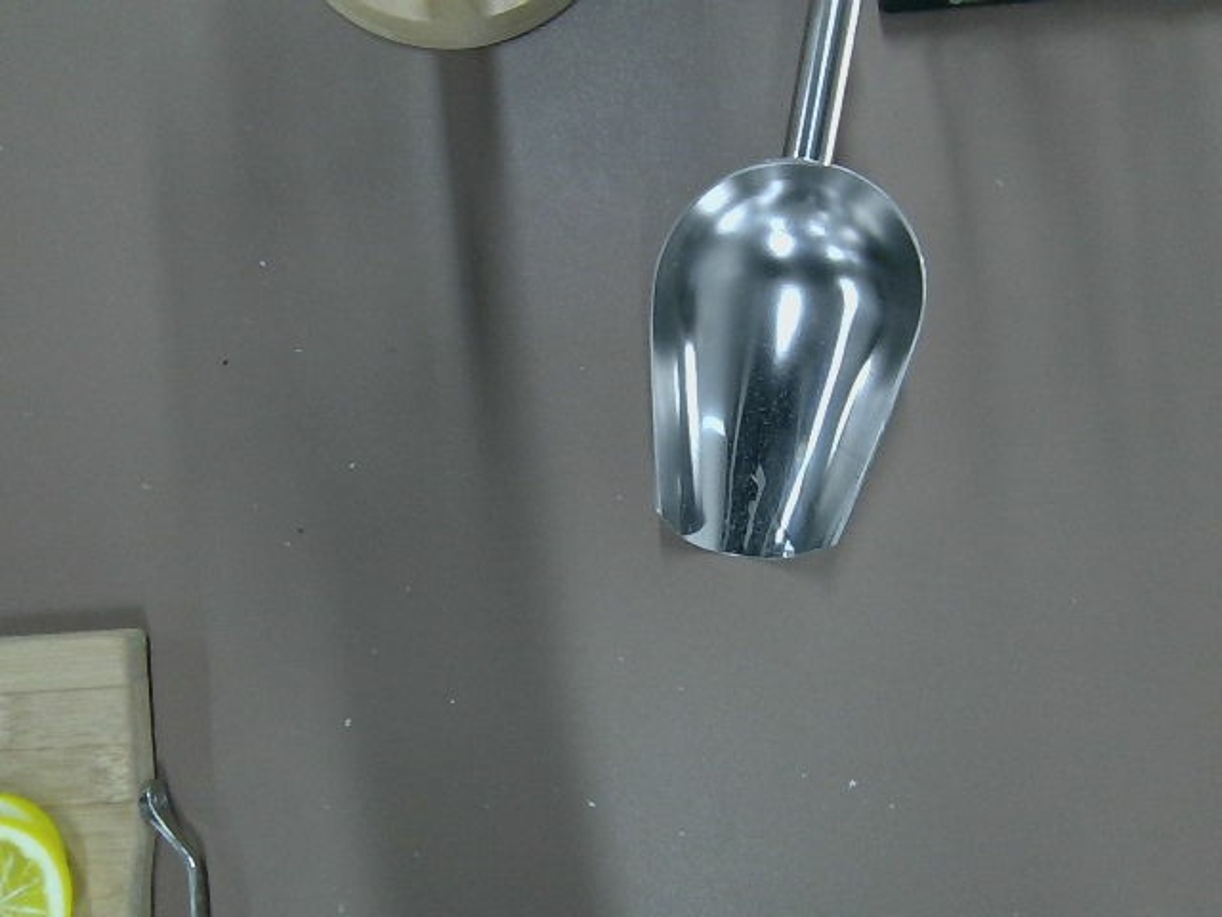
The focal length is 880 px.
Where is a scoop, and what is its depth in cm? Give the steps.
Location: (783, 383)
Edges: (655, 269), (924, 286)
Apparent size = √((924 - 655)² + (286 - 269)²) = 270 px
Real size ≈ 9.8 cm
Distance from the camera = focal length × real size / apparent size = 880 × 9.8 / 270 = 31.9 cm
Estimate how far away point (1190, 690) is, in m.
0.35
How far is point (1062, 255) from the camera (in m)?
0.36
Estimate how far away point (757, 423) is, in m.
0.33
